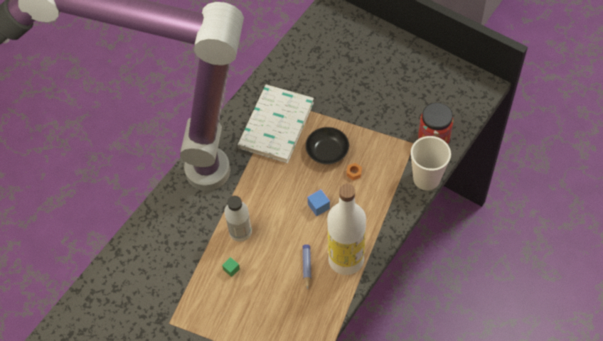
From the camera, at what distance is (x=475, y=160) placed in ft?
8.639

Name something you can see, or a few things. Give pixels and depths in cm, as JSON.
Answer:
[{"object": "cup", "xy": [430, 158], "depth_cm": 214.1}, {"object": "nut", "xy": [354, 167], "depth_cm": 216.7}]

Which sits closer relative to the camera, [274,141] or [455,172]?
[274,141]

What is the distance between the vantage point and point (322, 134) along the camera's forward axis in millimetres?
2213

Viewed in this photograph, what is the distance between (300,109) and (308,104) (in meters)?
0.023

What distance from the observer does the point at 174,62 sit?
10.195 ft

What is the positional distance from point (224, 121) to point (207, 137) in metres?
0.257

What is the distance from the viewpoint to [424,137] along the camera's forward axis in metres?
2.083

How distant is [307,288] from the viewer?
2.023 metres

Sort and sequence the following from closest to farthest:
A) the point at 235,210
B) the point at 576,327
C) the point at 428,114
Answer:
the point at 235,210
the point at 428,114
the point at 576,327

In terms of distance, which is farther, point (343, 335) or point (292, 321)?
point (343, 335)

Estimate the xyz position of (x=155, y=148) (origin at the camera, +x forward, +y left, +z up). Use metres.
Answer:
(2.946, 0.446, 0.066)

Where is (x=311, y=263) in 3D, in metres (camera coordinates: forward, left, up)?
(2.062, -0.022, -0.200)

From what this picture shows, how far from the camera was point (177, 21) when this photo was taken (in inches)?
68.03

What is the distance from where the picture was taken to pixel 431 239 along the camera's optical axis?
276.1 cm

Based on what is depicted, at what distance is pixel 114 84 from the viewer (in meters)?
3.072

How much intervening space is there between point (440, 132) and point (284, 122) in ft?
1.183

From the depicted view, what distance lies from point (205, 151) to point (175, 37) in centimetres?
34.7
